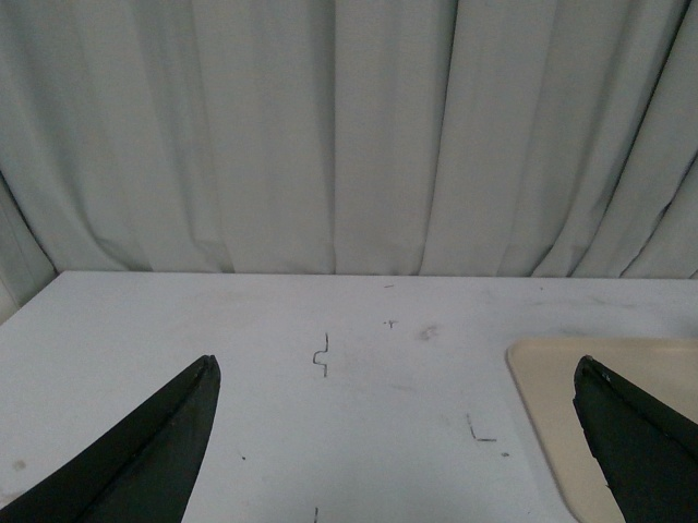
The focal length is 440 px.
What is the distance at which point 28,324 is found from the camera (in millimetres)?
525

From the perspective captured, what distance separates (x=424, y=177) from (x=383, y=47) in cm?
14.9

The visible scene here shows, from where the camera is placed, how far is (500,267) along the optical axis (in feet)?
1.973

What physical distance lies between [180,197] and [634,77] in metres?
0.524

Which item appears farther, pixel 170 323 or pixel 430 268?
pixel 430 268

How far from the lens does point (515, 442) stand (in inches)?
15.07

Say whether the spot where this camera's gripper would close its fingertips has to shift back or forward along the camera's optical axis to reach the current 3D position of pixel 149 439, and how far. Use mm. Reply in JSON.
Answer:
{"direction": "back", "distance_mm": 30}

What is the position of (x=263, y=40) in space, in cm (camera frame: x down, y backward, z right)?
(-22.5, -42.9, -8.5)

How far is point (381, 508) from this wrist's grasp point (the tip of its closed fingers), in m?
0.285

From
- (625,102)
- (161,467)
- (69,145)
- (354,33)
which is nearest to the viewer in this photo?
(161,467)

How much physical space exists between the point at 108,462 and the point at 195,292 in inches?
21.36

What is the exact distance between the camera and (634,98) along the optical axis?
0.462 metres

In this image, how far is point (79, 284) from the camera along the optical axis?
23.54 inches

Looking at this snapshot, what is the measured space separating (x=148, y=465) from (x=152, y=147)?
0.494 meters

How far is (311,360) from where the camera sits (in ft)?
1.557

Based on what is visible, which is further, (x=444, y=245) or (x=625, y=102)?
(x=444, y=245)

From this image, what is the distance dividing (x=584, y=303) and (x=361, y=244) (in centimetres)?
30.0

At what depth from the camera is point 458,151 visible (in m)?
0.487

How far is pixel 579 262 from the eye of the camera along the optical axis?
1.959 ft

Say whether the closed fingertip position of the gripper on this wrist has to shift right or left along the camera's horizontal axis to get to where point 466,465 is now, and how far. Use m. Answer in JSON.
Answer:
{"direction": "right", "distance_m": 0.090}

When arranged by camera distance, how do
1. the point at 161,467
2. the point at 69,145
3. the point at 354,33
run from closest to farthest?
the point at 161,467
the point at 354,33
the point at 69,145

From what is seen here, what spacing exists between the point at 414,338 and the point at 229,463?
0.240 m

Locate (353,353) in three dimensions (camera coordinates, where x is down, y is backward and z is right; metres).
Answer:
(0.095, -0.483, 0.006)

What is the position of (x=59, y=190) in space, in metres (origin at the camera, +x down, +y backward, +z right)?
(-0.096, -0.531, -0.356)

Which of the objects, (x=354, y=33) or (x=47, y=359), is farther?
(x=47, y=359)

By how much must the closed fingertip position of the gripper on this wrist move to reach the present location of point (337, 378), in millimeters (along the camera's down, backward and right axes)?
(93, -349, -20)

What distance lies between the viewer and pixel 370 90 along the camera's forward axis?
0.452 metres
